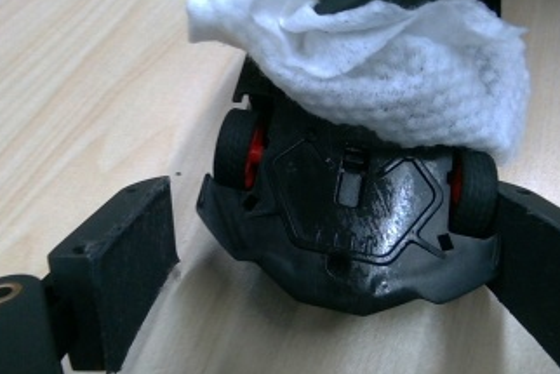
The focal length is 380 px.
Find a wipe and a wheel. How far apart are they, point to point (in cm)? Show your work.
Wipe: pixel (413, 72), depth ≈ 7.9 cm
Wheel: pixel (472, 176), depth ≈ 7.7 cm
Difference across the image ≈ 2.5 cm
Depth difference = 7.9 - 7.7 = 0.2 cm
Total distance = √(difference across the image² + depth difference²) = √(2.5² + 0.2²) = 2.5 cm
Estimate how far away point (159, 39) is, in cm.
15.8
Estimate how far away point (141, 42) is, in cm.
15.7
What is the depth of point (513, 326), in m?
0.09
